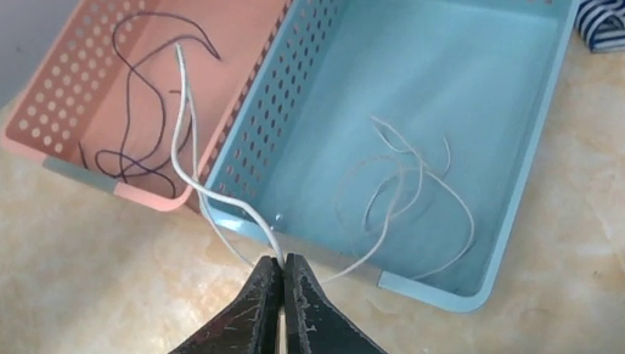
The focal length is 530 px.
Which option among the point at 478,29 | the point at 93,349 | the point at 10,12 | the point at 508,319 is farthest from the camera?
the point at 10,12

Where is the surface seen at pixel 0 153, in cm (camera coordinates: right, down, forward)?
(-34.2, -2.5, 56.5)

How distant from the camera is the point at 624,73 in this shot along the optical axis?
43.6 cm

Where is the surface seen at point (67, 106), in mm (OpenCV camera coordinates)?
(-242, -70, 514)

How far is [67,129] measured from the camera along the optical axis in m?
0.52

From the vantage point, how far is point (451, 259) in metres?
0.40

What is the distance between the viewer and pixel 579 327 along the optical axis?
370 millimetres

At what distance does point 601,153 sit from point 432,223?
0.14m

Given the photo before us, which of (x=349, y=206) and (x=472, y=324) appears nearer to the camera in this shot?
(x=472, y=324)

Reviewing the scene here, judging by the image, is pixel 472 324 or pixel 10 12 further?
pixel 10 12

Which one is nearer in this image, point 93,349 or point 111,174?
point 93,349

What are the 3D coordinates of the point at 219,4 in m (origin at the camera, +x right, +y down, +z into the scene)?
(-0.100, -0.185, 0.567)

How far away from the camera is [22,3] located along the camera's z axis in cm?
59.0

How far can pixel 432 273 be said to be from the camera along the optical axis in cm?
40.3

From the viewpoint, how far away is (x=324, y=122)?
1.580 feet

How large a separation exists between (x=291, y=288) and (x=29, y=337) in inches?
17.95

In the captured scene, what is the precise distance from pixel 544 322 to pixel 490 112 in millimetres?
174

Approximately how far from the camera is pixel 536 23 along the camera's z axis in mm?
468

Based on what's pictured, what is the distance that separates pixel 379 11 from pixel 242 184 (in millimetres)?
223

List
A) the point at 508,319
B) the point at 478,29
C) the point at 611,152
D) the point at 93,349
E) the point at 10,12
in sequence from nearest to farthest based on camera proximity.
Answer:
1. the point at 508,319
2. the point at 611,152
3. the point at 93,349
4. the point at 478,29
5. the point at 10,12

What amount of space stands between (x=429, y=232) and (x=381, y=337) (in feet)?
0.30

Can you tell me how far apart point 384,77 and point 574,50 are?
0.529 ft

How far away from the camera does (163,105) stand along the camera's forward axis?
525 mm
